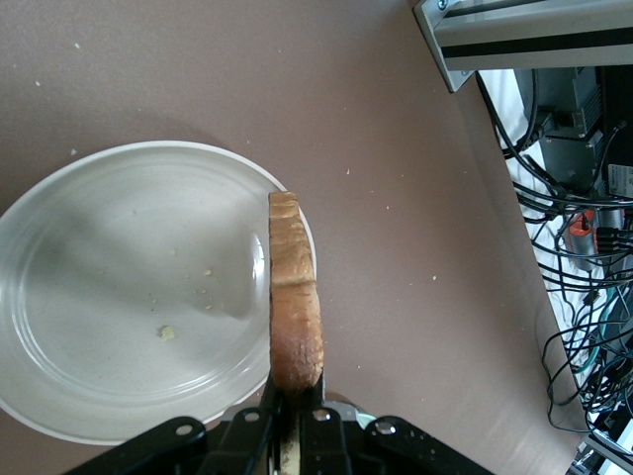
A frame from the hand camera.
What's the minimum gripper opening that fits around the bread slice? Use millimeters.
16 millimetres
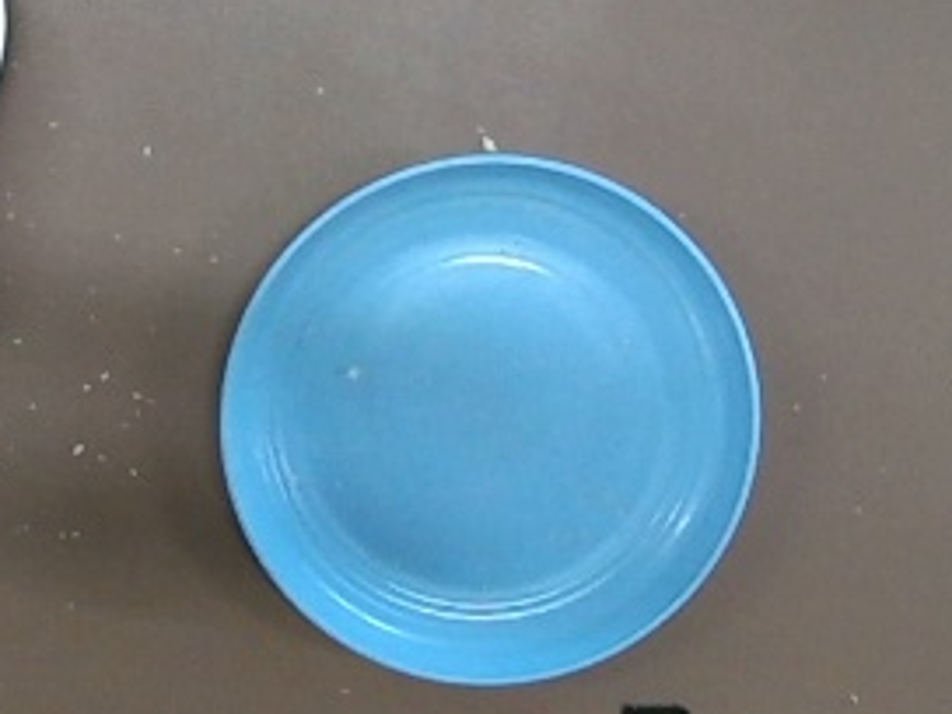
What's the minimum gripper opening that fits around the blue plate? Use millimeters.
197 millimetres
